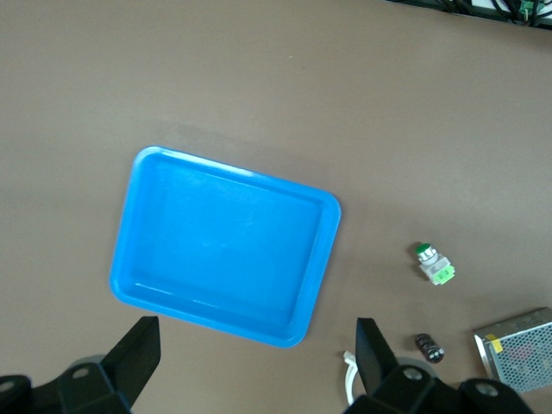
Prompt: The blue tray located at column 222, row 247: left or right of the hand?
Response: Left for the blue tray located at column 222, row 247.

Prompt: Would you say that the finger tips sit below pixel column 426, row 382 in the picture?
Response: No.

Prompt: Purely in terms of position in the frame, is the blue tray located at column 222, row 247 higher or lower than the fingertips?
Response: In the frame, the blue tray located at column 222, row 247 appears higher than the fingertips.

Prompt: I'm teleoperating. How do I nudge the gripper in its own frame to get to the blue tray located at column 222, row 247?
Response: It's 8.3 cm left, 3.4 cm down and 39.2 cm forward in the gripper's frame.

